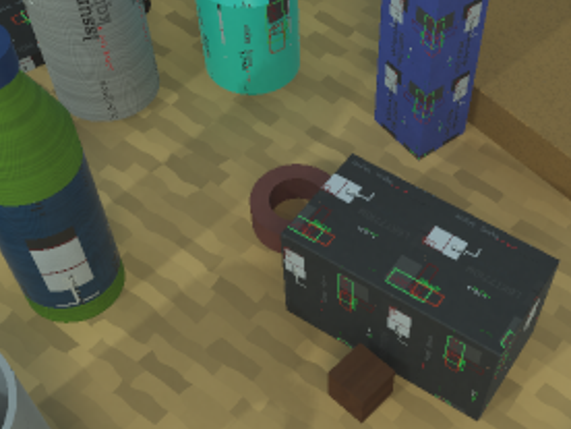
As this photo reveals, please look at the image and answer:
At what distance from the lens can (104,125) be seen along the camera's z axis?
22.98 inches

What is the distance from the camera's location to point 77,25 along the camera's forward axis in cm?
51.7

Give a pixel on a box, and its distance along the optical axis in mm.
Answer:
[414,282], 413 mm

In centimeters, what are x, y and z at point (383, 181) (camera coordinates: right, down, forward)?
(5.1, -1.7, 45.2)

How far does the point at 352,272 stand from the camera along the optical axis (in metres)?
0.42

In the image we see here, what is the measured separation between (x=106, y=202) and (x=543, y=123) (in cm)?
27.1

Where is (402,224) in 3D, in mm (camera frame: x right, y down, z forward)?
(59, 5, 434)

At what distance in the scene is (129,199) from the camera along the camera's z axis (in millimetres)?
545

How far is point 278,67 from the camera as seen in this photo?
0.58 metres

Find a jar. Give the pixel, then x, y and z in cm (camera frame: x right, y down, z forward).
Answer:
[247, 5], at (-2.1, -12.3, 53.2)

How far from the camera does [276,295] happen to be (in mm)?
499

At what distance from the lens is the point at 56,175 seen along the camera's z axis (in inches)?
16.13

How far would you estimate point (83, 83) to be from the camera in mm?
552
